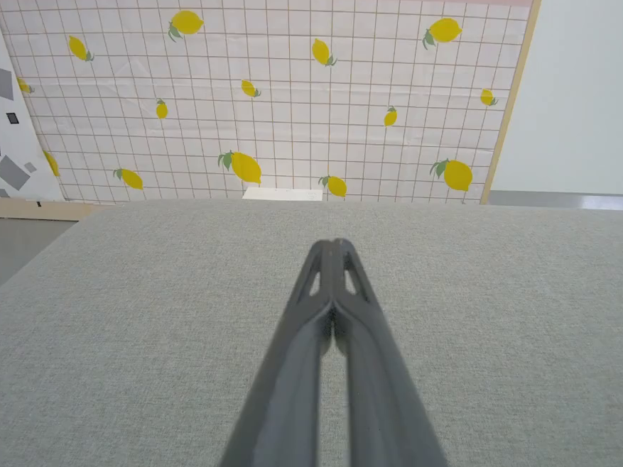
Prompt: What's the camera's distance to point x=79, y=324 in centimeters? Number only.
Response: 28.5

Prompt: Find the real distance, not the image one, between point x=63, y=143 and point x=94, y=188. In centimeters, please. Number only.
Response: 14.7

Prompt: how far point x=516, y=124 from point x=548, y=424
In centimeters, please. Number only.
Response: 102.8

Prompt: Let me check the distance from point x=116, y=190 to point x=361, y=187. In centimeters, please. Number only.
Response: 72.9

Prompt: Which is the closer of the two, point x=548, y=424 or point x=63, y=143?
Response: point x=548, y=424

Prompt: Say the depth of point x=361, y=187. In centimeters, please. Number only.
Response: 97.9

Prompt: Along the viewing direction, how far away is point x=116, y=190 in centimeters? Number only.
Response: 104.4

